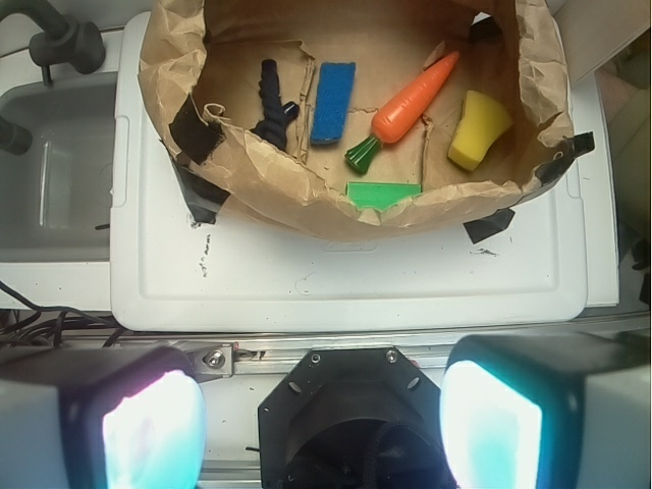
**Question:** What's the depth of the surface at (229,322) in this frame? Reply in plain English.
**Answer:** Measured from the camera, the surface at (229,322) is 27.4 cm away.

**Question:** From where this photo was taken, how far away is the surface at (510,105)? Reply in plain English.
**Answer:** From the lens, the surface at (510,105) is about 25.6 cm away.

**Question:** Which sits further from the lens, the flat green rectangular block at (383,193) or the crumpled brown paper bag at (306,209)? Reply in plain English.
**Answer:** Of the crumpled brown paper bag at (306,209) and the flat green rectangular block at (383,193), the more distant from the viewpoint is the flat green rectangular block.

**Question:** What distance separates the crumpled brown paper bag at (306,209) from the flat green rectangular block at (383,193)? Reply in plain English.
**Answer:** The flat green rectangular block at (383,193) lies at a distance from the crumpled brown paper bag at (306,209) of about 11.9 cm.

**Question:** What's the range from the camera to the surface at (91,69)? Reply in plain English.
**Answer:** From the lens, the surface at (91,69) is about 30.4 cm away.

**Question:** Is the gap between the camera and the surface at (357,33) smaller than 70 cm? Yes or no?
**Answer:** yes

